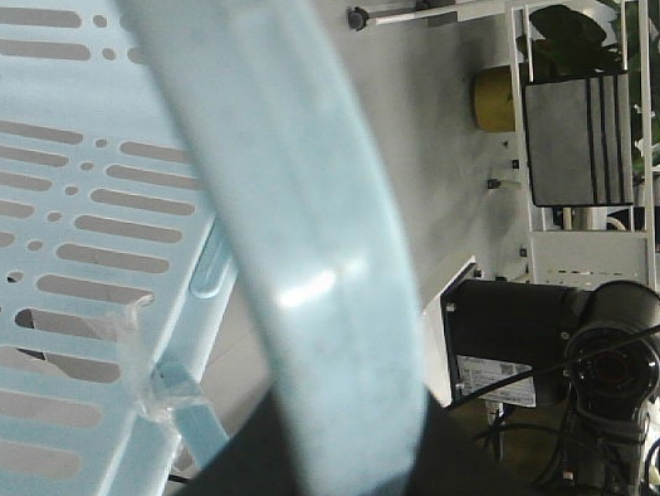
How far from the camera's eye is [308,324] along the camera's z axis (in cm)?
6.6

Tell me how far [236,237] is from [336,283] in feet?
0.038

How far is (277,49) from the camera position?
0.205 ft

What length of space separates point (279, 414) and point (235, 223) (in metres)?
0.035

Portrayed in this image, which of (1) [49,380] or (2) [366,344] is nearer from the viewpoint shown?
(2) [366,344]

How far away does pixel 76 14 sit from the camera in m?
0.321

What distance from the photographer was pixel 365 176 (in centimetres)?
6.7

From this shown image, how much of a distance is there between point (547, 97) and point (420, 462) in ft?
6.708

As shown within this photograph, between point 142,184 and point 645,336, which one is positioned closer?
point 142,184

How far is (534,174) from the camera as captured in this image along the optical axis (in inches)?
83.84

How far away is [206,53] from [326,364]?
1.61 inches

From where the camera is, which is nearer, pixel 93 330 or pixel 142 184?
pixel 93 330

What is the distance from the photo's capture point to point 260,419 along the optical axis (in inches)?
3.48

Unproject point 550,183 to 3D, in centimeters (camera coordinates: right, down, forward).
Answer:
(74.1, -21.8, 207.6)

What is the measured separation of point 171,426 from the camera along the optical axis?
236 mm

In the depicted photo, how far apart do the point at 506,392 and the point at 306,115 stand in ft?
1.492

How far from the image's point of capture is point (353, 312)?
0.223 ft

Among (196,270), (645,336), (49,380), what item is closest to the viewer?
(49,380)

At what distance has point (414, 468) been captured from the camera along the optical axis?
0.249 ft

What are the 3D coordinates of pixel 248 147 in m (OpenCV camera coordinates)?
(-0.008, -0.010, 0.061)

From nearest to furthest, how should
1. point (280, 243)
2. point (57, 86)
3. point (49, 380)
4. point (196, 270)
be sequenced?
point (280, 243)
point (49, 380)
point (196, 270)
point (57, 86)

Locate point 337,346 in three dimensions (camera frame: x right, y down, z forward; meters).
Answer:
(0.001, 0.012, 0.075)

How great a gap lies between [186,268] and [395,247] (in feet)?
0.738
